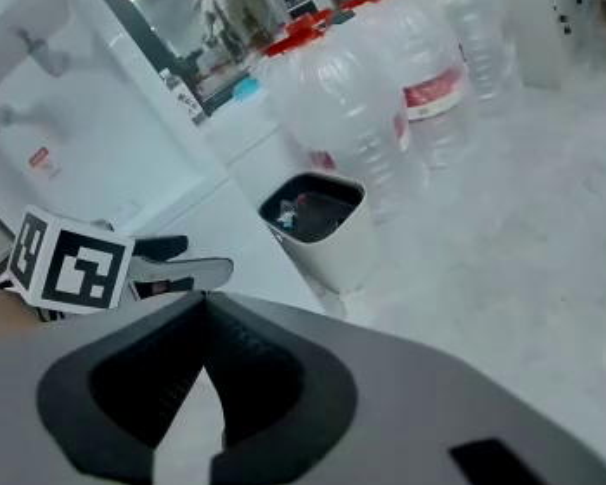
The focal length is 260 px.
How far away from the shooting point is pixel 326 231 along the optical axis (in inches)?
23.04

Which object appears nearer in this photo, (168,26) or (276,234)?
(276,234)

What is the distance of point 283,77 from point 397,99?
0.832ft

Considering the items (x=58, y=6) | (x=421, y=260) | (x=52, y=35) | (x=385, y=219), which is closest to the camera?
(x=58, y=6)

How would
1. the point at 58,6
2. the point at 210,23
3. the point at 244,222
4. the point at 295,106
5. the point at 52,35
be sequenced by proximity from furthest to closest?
the point at 210,23 > the point at 295,106 > the point at 244,222 > the point at 52,35 > the point at 58,6

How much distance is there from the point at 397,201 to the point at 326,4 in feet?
3.496

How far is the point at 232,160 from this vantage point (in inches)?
26.46

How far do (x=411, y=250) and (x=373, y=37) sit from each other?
46.8 centimetres

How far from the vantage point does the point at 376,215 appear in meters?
0.679

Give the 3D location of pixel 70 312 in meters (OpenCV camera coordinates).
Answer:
(-0.155, 0.062, 0.141)

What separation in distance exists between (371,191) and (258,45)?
864 millimetres

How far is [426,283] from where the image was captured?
56.0 centimetres

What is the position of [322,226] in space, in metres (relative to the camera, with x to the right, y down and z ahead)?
(0.044, -0.035, 0.599)

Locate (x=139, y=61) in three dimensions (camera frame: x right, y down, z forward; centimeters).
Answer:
(-17.3, -19.8, 20.3)

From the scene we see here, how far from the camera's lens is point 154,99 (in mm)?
233

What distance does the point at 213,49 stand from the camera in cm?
84.7

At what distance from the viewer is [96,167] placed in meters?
0.257

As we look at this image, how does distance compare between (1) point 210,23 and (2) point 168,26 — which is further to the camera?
(1) point 210,23

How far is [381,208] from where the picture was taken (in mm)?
671

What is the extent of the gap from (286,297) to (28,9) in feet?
2.071

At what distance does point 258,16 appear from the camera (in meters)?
0.877

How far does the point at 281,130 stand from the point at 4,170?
2.097ft

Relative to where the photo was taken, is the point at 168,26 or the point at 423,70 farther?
the point at 168,26
